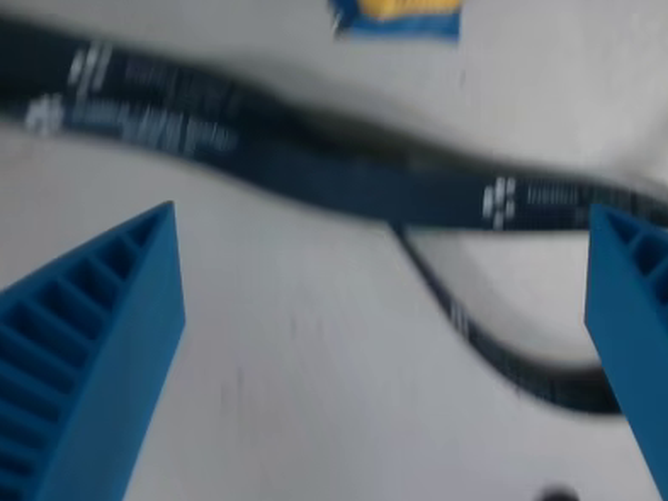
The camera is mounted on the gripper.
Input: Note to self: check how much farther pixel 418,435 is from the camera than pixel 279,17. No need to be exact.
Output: approximately 6 cm
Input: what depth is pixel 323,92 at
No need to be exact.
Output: approximately 33 cm
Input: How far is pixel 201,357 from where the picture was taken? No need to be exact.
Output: approximately 37 cm
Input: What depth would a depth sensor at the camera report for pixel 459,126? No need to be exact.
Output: approximately 33 cm
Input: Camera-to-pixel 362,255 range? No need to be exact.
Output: approximately 35 cm
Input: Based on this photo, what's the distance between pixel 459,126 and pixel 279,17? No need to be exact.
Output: approximately 7 cm
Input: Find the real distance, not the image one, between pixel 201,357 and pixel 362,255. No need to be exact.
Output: approximately 7 cm
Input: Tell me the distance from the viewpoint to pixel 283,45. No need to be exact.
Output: approximately 33 cm
